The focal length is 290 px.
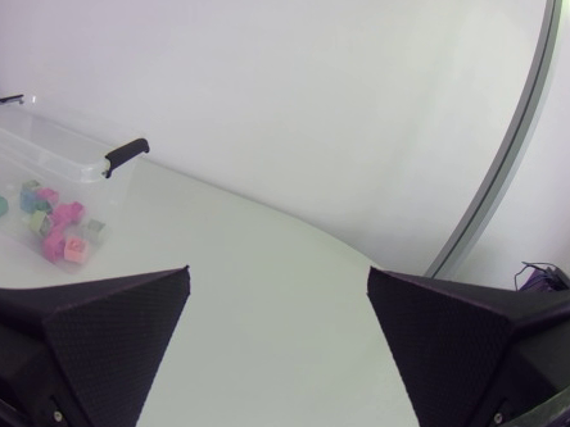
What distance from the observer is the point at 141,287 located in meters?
0.068

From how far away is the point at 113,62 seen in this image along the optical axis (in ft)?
2.058

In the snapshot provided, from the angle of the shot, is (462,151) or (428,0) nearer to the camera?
(428,0)

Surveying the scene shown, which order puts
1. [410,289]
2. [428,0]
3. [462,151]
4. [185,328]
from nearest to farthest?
[410,289] < [185,328] < [428,0] < [462,151]

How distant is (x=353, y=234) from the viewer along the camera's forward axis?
0.885m

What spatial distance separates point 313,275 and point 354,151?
0.370 meters

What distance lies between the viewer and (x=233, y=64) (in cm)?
66.4

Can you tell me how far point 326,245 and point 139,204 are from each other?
46.8 cm

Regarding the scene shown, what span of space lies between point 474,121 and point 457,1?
0.385 metres

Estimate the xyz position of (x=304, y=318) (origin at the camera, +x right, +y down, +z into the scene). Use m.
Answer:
(0.034, 0.178, 0.470)

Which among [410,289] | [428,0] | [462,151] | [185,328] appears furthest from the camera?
[462,151]

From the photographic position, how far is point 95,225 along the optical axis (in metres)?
0.331

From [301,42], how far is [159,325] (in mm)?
739

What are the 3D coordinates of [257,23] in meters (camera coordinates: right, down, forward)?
(-0.069, -0.476, 0.620)

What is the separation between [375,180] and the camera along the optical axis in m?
0.814

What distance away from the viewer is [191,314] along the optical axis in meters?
0.377

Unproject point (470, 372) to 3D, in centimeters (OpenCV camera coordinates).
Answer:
(4.0, 3.5, 4.7)

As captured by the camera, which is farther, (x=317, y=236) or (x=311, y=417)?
(x=317, y=236)

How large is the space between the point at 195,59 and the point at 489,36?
0.896 m

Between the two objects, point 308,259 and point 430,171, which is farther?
point 430,171

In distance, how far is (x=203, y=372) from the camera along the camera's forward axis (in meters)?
0.304

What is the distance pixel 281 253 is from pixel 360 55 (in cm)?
53.8

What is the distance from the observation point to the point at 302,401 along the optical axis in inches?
12.46
